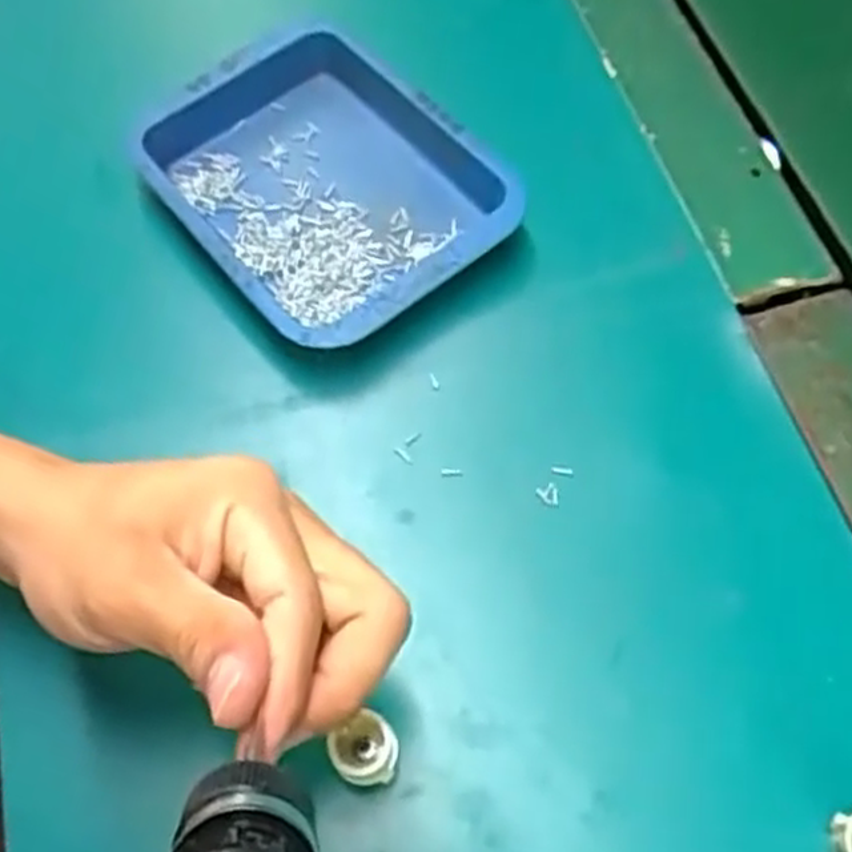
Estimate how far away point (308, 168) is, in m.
0.412
